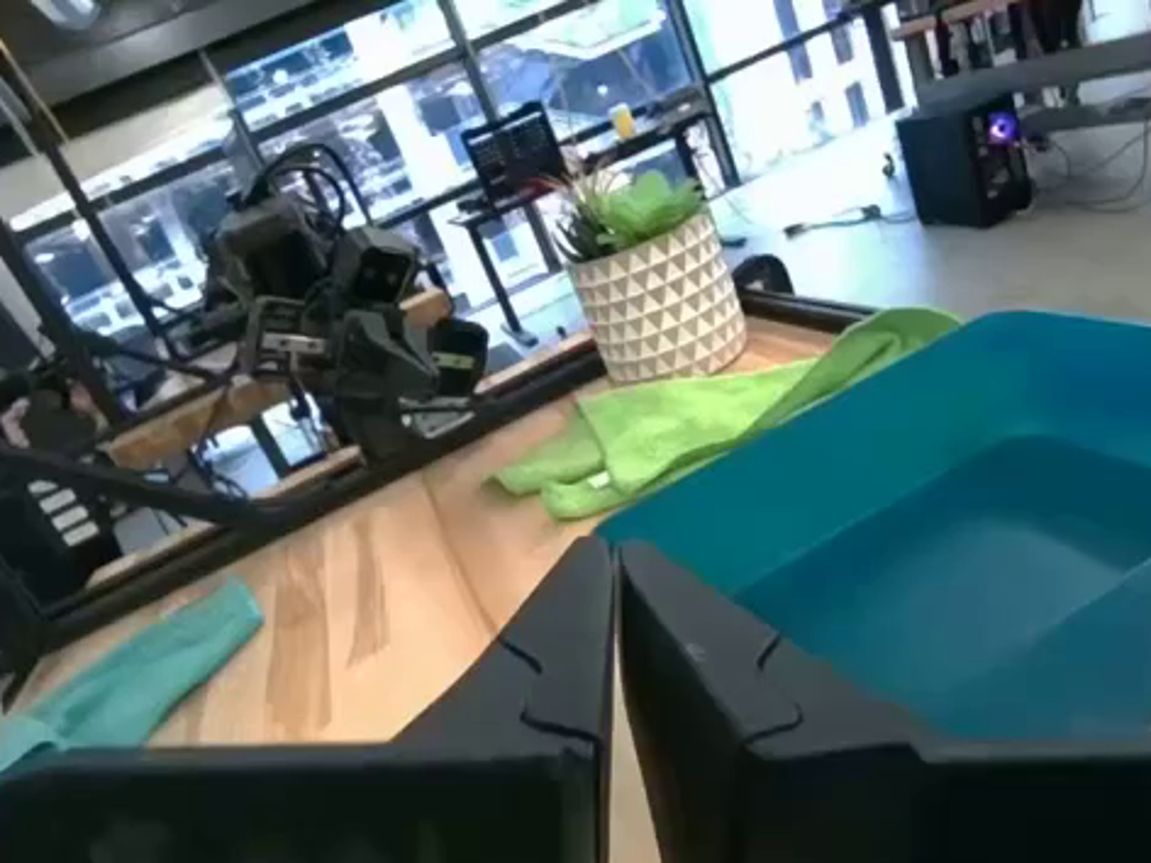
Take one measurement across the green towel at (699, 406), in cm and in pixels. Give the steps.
Actual size ≈ 30.7 cm
Endpoints: (513, 492), (914, 307)
Size in pixels = √((914 - 513)² + (492 - 307)²) = 442 px
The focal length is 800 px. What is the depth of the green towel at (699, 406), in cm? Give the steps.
Distance from the camera = focal length · actual size / size in pixels = 800 · 30.7 / 442 = 55.6 cm
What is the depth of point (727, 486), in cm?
38.6
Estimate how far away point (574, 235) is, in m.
0.690
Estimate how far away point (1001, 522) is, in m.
0.367
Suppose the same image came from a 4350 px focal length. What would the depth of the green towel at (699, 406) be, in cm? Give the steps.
Distance from the camera = focal length · actual size / size in pixels = 4350 · 30.7 / 442 = 302.1 cm
